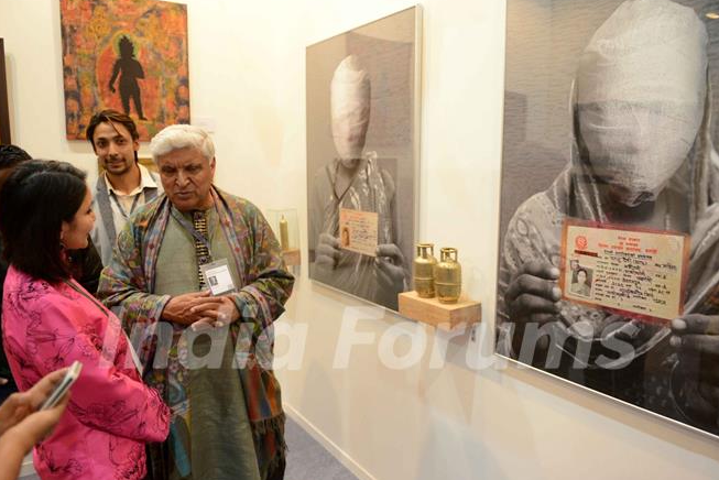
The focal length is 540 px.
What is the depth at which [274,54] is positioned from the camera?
127 inches

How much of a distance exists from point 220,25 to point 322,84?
2.82 ft

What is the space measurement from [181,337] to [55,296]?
1.88 feet

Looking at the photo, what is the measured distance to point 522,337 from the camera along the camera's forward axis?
1741mm

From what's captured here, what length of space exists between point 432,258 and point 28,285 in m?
1.26

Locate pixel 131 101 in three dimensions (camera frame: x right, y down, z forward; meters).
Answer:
(-1.21, -0.74, 2.90)

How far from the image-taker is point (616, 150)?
1.42m

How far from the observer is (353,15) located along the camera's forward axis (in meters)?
2.49

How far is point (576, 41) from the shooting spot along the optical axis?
1499 mm

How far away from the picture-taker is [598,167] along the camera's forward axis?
147cm

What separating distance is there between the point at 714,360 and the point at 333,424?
2076 millimetres

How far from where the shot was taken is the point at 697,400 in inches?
51.3

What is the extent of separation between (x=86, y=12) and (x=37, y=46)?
29 centimetres

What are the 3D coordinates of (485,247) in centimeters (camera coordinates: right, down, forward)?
(44, 3, 188)

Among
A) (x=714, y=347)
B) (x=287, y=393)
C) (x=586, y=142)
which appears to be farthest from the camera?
(x=287, y=393)

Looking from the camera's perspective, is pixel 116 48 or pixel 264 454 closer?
pixel 264 454

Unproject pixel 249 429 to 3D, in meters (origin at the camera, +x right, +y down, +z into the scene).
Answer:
(-0.39, 0.67, 1.90)

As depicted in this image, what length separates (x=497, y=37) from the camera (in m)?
1.77

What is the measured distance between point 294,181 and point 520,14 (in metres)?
1.74

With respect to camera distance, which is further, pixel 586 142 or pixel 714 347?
pixel 586 142

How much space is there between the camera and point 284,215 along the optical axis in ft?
10.2

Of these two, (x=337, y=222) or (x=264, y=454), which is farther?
(x=337, y=222)

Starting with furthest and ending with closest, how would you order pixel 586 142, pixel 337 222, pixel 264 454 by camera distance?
pixel 337 222, pixel 264 454, pixel 586 142
